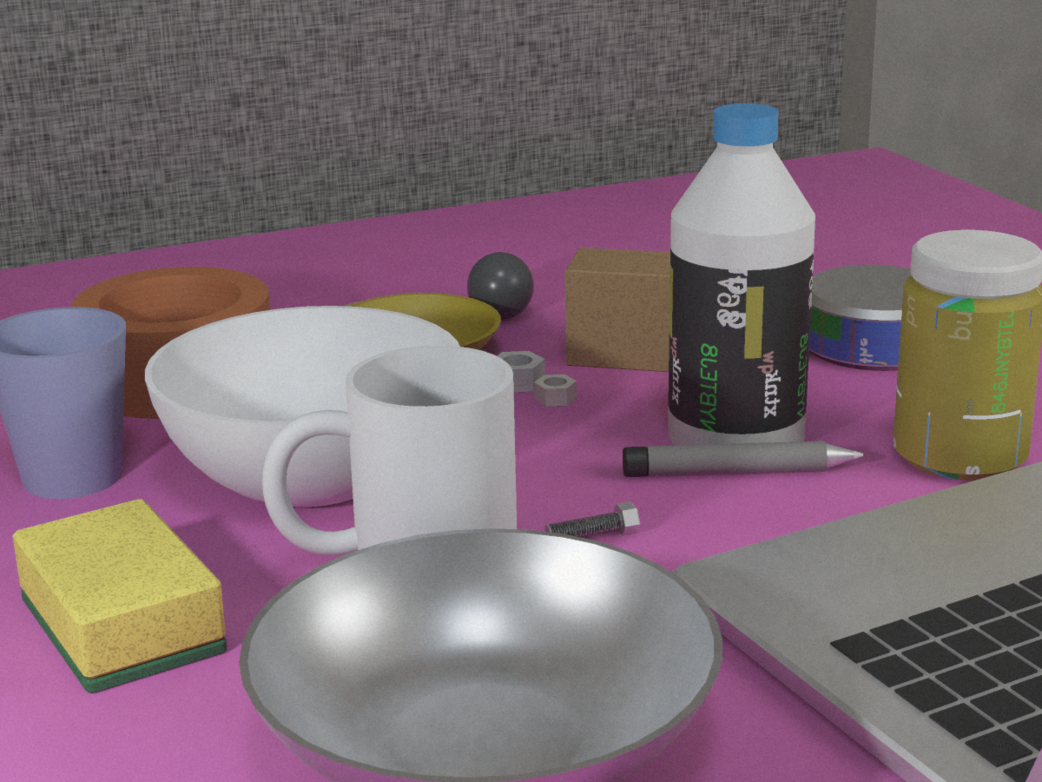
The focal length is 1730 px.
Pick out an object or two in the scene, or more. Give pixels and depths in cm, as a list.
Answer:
- bolt (601, 523): 76.8 cm
- jar (969, 354): 78.7 cm

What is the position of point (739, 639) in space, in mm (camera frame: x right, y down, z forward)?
(86, 98, 678)

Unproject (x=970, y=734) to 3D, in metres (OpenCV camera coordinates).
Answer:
(0.157, 0.120, 0.604)

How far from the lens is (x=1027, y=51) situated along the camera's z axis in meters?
2.167

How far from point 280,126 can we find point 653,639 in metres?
0.711

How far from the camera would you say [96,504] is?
81.3cm

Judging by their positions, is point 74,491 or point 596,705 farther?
point 74,491

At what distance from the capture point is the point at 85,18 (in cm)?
117.5

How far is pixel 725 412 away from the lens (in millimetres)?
832

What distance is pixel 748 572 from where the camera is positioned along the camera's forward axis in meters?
0.715

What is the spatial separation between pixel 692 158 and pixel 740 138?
60.7 cm

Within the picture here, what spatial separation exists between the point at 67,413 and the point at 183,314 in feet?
0.623

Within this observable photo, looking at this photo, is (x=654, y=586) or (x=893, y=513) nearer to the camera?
(x=654, y=586)

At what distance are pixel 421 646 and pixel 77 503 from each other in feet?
0.753

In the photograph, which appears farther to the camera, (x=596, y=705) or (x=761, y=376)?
(x=761, y=376)

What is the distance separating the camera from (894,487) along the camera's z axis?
0.813 meters

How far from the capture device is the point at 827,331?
0.947m

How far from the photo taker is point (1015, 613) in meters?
0.680
